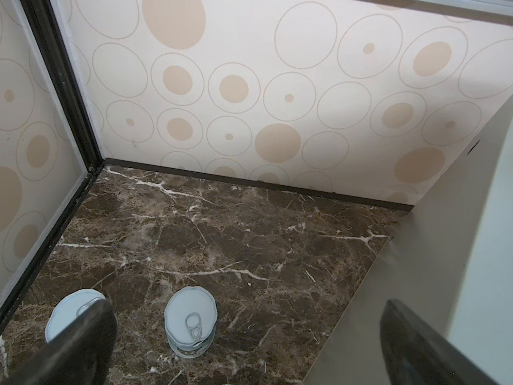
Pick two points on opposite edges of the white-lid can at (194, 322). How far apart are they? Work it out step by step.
True span ≈ 7.2 cm
Edge pixels: (164, 322), (216, 322)
Span in the image = 216 - 164 = 52 px
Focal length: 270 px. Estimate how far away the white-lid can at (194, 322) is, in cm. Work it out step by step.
Depth = focal length · true span / span in the image = 270 · 7.2 / 52 = 37.4 cm
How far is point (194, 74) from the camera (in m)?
0.52
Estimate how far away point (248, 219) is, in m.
0.58
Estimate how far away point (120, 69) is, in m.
0.52
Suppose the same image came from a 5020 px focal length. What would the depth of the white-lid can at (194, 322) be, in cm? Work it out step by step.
Depth = focal length · true span / span in the image = 5020 · 7.2 / 52 = 695.1 cm
